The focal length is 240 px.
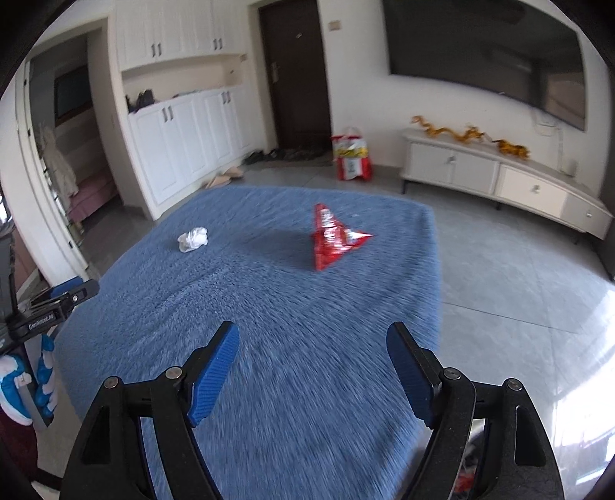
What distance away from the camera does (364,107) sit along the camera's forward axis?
1436 mm

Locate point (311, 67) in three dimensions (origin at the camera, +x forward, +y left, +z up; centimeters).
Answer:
(184.4, 1.4, 200.9)

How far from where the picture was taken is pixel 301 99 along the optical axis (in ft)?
7.031

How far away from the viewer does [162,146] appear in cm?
151.9

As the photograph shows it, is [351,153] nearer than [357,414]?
No

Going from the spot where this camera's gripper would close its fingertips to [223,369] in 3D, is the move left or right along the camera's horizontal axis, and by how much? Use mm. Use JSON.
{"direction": "left", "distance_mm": 39}

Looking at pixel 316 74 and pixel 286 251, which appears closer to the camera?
pixel 286 251

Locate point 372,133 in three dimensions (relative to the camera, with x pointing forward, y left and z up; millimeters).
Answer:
(1547, -448, 957)

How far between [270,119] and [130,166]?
166.6cm

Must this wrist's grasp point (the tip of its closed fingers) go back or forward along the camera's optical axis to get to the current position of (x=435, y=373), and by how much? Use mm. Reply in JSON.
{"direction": "back", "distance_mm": 58}

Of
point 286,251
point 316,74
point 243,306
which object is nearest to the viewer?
point 243,306

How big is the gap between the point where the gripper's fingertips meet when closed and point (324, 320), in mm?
129

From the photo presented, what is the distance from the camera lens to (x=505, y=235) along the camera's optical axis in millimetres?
1035

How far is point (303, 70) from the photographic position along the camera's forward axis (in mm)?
1901

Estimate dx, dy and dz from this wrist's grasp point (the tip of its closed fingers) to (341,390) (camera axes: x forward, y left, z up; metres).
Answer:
(0.062, -0.025, -0.080)

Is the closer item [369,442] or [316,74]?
[369,442]

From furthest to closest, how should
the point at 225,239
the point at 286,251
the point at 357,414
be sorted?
the point at 225,239
the point at 286,251
the point at 357,414

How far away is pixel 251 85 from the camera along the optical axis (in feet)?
6.714

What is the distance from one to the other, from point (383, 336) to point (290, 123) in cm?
275.3

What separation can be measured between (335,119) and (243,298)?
1.786 m

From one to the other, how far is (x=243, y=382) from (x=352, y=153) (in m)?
1.595

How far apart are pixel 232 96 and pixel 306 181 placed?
4.610 feet

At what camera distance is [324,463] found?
5.54 inches

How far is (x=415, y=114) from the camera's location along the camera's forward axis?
4.188ft

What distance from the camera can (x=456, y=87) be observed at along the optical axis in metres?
1.008

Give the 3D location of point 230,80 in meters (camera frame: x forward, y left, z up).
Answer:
(2.029, 0.949, 2.099)

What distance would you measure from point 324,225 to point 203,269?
0.655 feet
